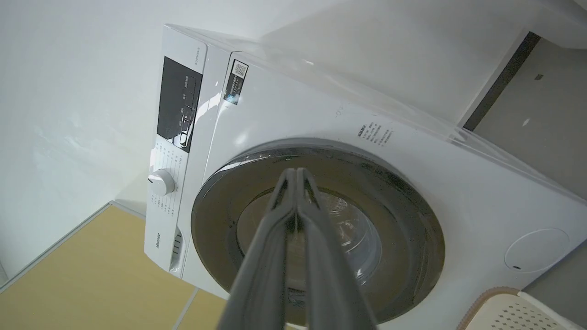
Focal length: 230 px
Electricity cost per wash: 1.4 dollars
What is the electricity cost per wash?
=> 1.4 dollars
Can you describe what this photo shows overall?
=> A white front-loading washing machine with a large round dark door stands against a pale wall, seen at a tilted angle. It has a knob and a dark display on its control panel. A grey gripper reaches in from the bottom of the view, and part of a light-coloured item with small holes shows in the lower right corner.
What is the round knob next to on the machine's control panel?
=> The dark display panel
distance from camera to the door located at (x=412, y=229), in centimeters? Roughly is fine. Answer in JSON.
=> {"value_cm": 37}
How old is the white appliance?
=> Can't tell from the photo.
